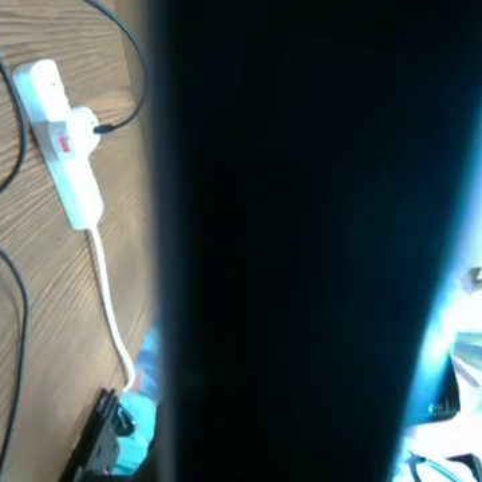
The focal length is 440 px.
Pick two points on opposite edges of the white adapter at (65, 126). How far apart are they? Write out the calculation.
True span: about 20.1 cm
Endpoints: (40, 60), (100, 217)
Span in the image = sqrt((100 - 40)^2 + (217 - 60)^2) = 168 px
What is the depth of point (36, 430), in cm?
46.7
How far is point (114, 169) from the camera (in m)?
0.715
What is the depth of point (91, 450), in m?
0.540
